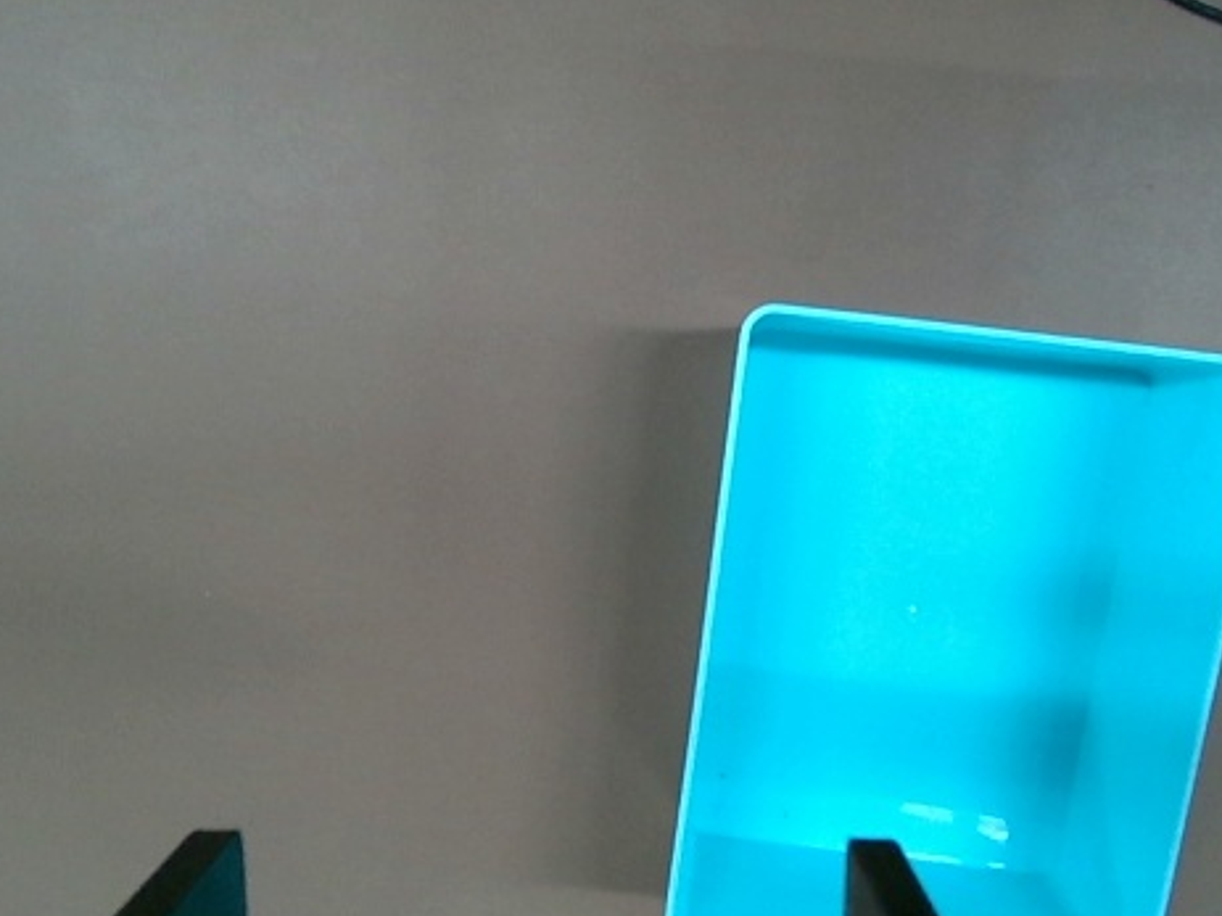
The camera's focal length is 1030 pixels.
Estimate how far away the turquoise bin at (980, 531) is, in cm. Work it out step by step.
Physical size: about 24.2 cm
Edges: (706, 620), (1214, 685)
Size in the image = sqrt((1214 - 706)^2 + (685 - 620)^2) = 512 px
Distance from the camera = focal length * physical size / size in the image = 1030 * 24.2 / 512 = 48.7 cm
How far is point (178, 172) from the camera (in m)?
0.541
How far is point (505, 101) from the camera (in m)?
0.525
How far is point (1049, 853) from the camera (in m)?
0.560
